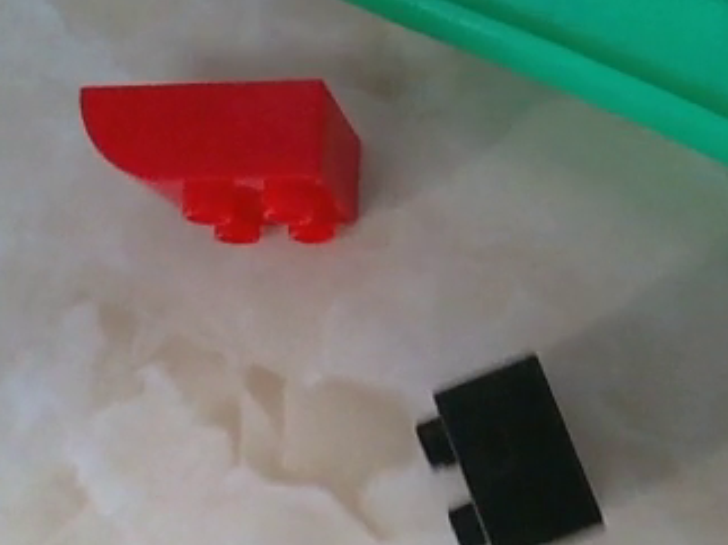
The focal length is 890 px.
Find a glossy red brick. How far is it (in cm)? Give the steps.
Location: (228, 154)
Endpoints: (109, 161), (359, 161)
Apparent span = 359 - 109 = 250 px
True span ≈ 4.8 cm
Depth = focal length * true span / apparent span = 890 * 4.8 / 250 = 17.1 cm
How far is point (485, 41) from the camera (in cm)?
16.3
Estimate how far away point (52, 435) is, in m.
0.19
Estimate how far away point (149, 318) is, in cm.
19.2
